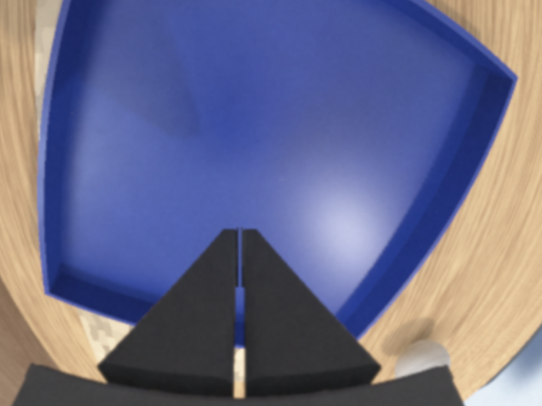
Of the two, the ball near (421, 358) and the point at (90, 319), which is closest to the camera? Answer: point at (90, 319)
Order the tray near (249, 112) and the point at (502, 132) by distance to the camera: which is closest? Answer: tray near (249, 112)
For this image, determine the depth of the point at (250, 63). Use cm. Just the number. Answer: 14.0
What's the camera depth reading for the point at (62, 298), in cm? Just the number. Answer: 18.0
Could you work out the distance between the point at (90, 319) and the ball near (421, 358), in cm? Just the number. Answer: 34.7
What's the range from the camera to the point at (208, 17), in cm? Just the number. Answer: 12.4
What's the camera depth reading for the point at (102, 80), in cm? Just the number. Answer: 13.1
Where along the depth axis is the point at (401, 248), counting from the camera, in cm? Just the number. Answer: 22.4
